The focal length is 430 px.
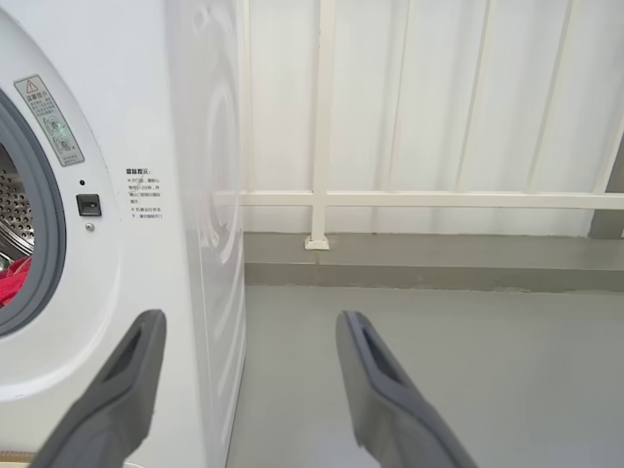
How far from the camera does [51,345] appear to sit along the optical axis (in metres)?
0.440

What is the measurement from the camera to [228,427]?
65.3cm

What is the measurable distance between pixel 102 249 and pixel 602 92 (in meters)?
1.400

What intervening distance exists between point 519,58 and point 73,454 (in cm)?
144.7

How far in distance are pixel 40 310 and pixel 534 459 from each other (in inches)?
30.53

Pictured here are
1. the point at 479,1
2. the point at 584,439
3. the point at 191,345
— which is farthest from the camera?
the point at 479,1

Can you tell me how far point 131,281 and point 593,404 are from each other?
880 millimetres

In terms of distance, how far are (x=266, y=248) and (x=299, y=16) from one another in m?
0.664

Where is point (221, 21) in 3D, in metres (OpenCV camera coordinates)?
(-0.114, -0.261, 0.551)

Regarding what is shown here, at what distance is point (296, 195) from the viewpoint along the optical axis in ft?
4.465

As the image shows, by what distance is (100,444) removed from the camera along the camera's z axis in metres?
0.063

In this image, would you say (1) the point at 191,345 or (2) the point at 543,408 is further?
(2) the point at 543,408

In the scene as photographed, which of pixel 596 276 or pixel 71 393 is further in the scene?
pixel 596 276

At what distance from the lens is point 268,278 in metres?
1.284

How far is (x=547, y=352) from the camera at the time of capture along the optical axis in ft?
3.340

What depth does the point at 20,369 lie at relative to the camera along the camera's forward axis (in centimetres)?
44.9

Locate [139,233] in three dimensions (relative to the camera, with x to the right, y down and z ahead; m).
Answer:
(-0.160, -0.002, 0.382)

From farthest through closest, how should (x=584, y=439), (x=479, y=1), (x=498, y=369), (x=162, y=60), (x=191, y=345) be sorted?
(x=479, y=1) > (x=498, y=369) > (x=584, y=439) > (x=191, y=345) > (x=162, y=60)

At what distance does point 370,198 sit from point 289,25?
21.25 inches

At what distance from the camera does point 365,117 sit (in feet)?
4.483

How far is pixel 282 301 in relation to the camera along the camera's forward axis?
1.197 metres

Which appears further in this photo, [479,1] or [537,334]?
[479,1]

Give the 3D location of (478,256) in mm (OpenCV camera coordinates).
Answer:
(473, 70, 1354)
